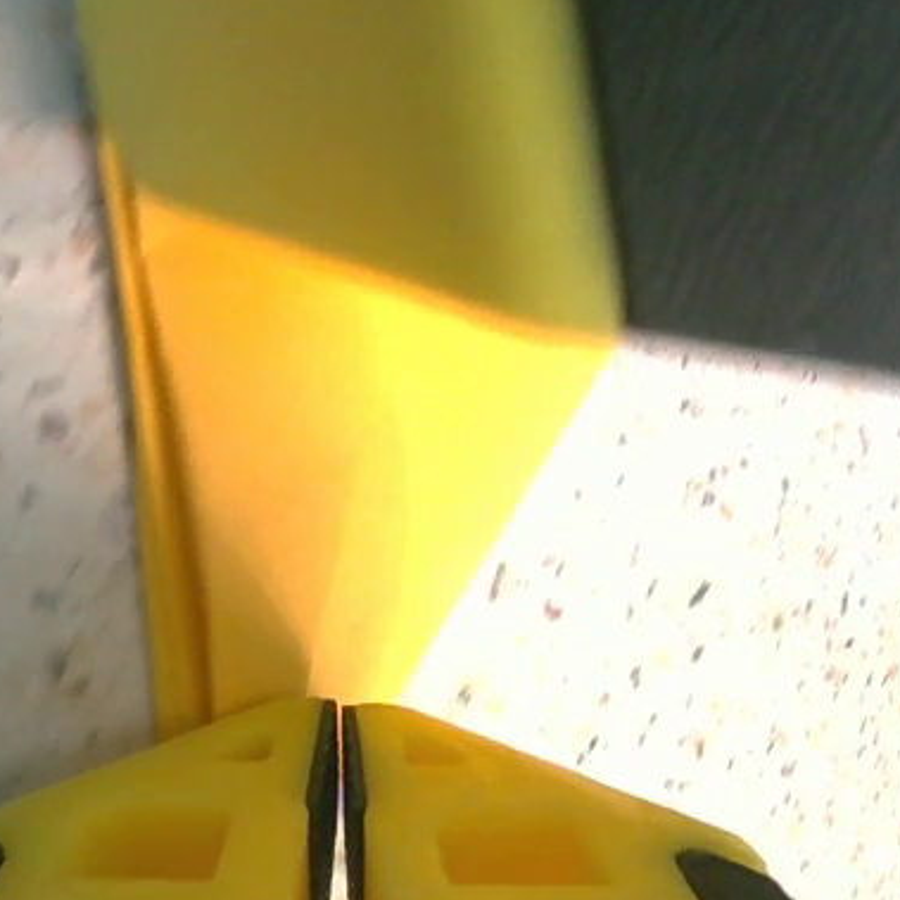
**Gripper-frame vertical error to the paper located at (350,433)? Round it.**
0.03 m up

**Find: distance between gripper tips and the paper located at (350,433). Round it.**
0.03 m

